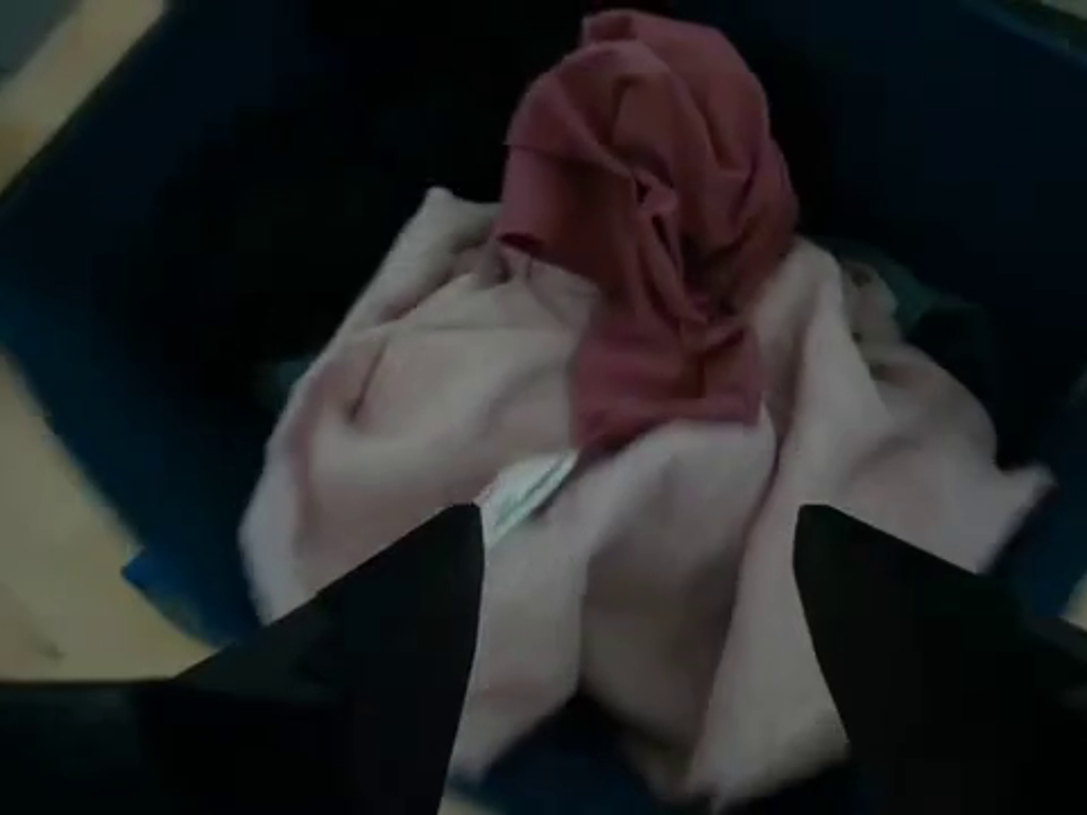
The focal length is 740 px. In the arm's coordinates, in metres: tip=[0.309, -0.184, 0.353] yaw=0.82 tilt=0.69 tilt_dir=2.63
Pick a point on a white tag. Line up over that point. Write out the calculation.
White tag: pixel (519, 494)
Going straight down, the gripper lands at: (679, 592)
Error right in the image: about -0.046 m
Error up in the image: about 0.029 m
Image right, in the arm's axes = (cos(yaw), sin(yaw)) = (cos(0.82), sin(0.82)) = (0.682, 0.731)
Image up, in the arm's axes = (-sin(yaw), cos(yaw)) = (-0.731, 0.682)
Move = error right * image right + error up * image up = -0.046 * (0.682, 0.731) + 0.029 * (-0.731, 0.682) = (-0.053, -0.014) m
Target = tip + move = (0.309, -0.184) + (-0.053, -0.014) = (0.256, -0.198) m
Length of the move = sqrt((-0.053)^2 + (-0.014)^2) = 0.055 m
Already lined up (within 0.02 m)? 0.055 >= 0.02, so no
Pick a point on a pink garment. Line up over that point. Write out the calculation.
Pink garment: pixel (648, 204)
Going straight down, the gripper lands at: (679, 592)
Error right in the image: about -0.005 m
Error up in the image: about 0.129 m
Image right, in the arm's axes = (cos(yaw), sin(yaw)) = (cos(0.82), sin(0.82)) = (0.682, 0.731)
Image up, in the arm's axes = (-sin(yaw), cos(yaw)) = (-0.731, 0.682)
Move = error right * image right + error up * image up = -0.005 * (0.682, 0.731) + 0.129 * (-0.731, 0.682) = (-0.098, 0.084) m
Target = tip + move = (0.309, -0.184) + (-0.098, 0.084) = (0.211, -0.100) m
Length of the move = sqrt((-0.098)^2 + 0.084^2) = 0.129 m
Already lined up (within 0.02 m)? 0.129 >= 0.02, so no
